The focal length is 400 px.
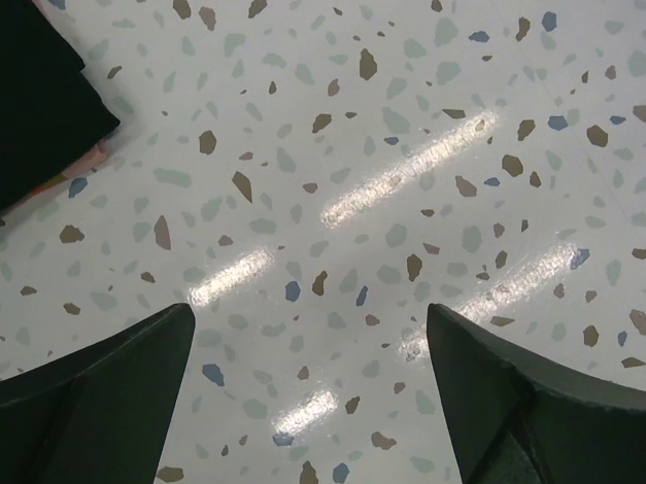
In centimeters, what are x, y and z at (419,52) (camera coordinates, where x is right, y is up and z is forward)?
(7.7, 15.1, 31.6)

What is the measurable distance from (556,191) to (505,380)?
27.6 cm

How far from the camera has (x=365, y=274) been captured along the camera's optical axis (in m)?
0.311

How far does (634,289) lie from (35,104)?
0.470 meters

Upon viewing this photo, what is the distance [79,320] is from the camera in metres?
0.317

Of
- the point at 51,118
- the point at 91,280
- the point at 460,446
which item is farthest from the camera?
the point at 91,280

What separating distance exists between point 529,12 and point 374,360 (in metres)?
0.301

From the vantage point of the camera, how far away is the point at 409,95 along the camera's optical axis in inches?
12.40

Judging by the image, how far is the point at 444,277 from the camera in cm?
30.9

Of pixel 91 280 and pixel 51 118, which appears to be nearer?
pixel 51 118

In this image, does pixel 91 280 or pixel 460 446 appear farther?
pixel 91 280

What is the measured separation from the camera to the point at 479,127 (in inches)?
12.29

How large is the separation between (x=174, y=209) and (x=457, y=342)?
0.263 metres

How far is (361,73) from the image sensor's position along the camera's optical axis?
1.040ft

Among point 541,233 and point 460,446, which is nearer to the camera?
point 460,446

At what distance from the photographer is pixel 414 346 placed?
30.8cm

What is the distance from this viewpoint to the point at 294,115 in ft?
1.041

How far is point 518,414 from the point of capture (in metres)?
0.078

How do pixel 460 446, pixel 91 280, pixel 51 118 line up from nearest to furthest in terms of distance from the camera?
pixel 460 446, pixel 51 118, pixel 91 280

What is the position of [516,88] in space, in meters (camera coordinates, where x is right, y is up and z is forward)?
(0.153, 0.121, 0.312)

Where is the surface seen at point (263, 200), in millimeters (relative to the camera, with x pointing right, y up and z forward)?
(-47, 33, 316)

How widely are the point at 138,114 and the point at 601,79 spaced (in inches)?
14.48

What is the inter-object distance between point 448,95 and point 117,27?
10.66 inches
